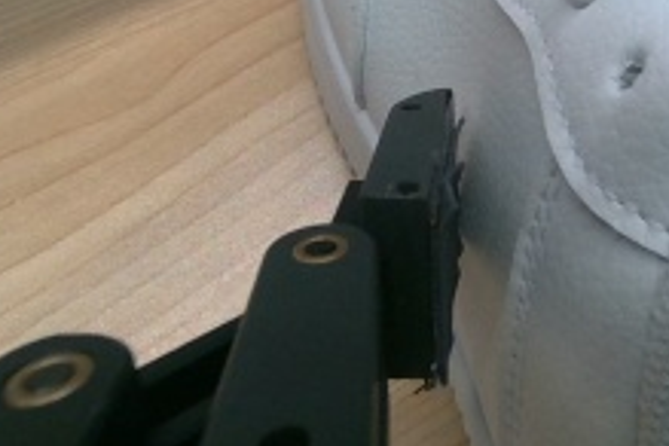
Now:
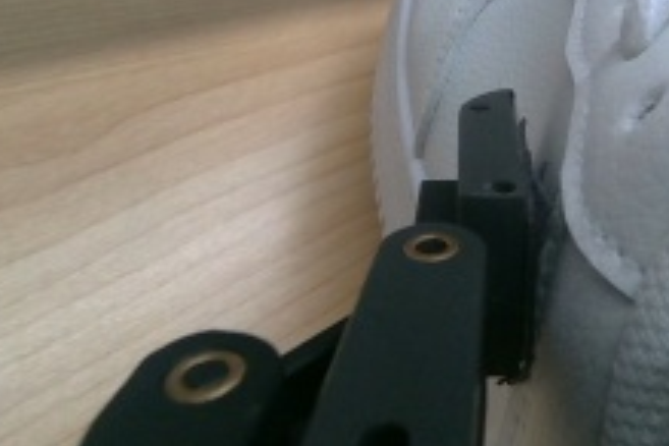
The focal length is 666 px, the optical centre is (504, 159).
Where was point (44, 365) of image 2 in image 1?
[136, 306]
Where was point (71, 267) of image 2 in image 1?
[152, 212]
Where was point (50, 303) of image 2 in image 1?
[136, 249]
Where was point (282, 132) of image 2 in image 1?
hidden
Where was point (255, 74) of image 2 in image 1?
out of view
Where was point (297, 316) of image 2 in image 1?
hidden
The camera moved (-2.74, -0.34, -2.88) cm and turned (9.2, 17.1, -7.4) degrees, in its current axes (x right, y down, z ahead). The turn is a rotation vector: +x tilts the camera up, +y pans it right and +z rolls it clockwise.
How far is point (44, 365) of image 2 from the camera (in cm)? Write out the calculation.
Match in image 1: (136, 306)
Lens distortion: small
With the camera's turn undone = (136, 306) rotated by (-9.2, -17.1, 7.4) degrees = (-251, 400)
Shift in x = -251 - 44 = -295 px
Pixels from centre = -251 - 504 = -755 px
Depth = (focal length * move right - pixels from centre * move ahead) / shift = (666 * (-2.74) - (-755) * (-2.88)) / (-295) = (-1824.84 - 2174.4) / (-295) = -3999.24 / (-295) = 13.6 cm
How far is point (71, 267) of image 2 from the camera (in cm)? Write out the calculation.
Match in image 1: (152, 212)
Lens distortion: small
With the camera's turn undone = (152, 212) rotated by (-9.2, -17.1, 7.4) degrees = (-188, 276)
Shift in x = -188 - 71 = -259 px
Pixels from centre = -188 - 504 = -692 px
Depth = (focal length * move right - pixels from centre * move ahead) / shift = (666 * (-2.74) - (-692) * (-2.88)) / (-259) = (-1824.84 - 1992.96) / (-259) = -3817.8 / (-259) = 14.7 cm
